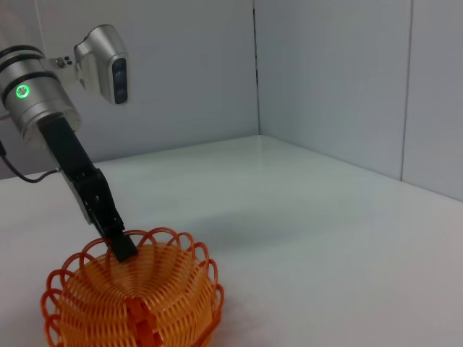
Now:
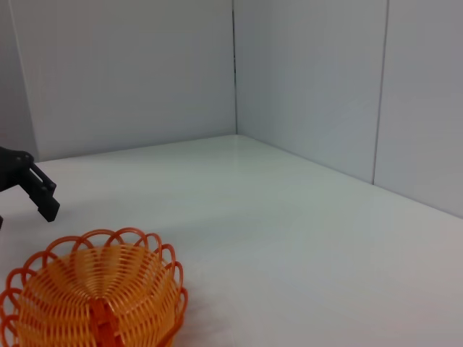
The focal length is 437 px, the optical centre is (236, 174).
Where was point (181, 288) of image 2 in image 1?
[216, 285]
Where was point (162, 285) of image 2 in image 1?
[196, 282]
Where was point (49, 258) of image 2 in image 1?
[86, 259]
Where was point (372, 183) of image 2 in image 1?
[401, 179]
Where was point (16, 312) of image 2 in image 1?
[57, 312]
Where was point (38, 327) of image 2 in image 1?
[79, 326]
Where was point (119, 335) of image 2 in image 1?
[157, 332]
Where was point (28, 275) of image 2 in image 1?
[66, 276]
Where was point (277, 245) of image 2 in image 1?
[307, 243]
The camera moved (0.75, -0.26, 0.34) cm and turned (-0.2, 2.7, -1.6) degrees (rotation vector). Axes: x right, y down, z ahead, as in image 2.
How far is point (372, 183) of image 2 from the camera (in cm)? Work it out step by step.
Match in image 1: (401, 179)
Lens distortion: small
With the camera's turn undone = (401, 179) rotated by (0.2, -2.7, 1.6) degrees = (378, 182)
Parallax in x = 378 - 372 = 6 px, too small to triangulate
Estimated depth ≈ 61.4 cm
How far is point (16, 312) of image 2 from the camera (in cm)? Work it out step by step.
Match in image 1: (57, 312)
Lens distortion: small
With the camera's turn undone = (57, 312) rotated by (0.2, -2.7, 1.6) degrees = (29, 308)
Parallax in x = 29 - 16 = 13 px
Pixels from centre = 29 - 236 = -207 px
Depth = (focal length · move right - pixels from centre · move ahead) / parallax = (437 · 0.75 - (-207) · 0.34) / 13 = (327.75 - (-70.38)) / 13 = 398.13 / 13 = 30.6 cm
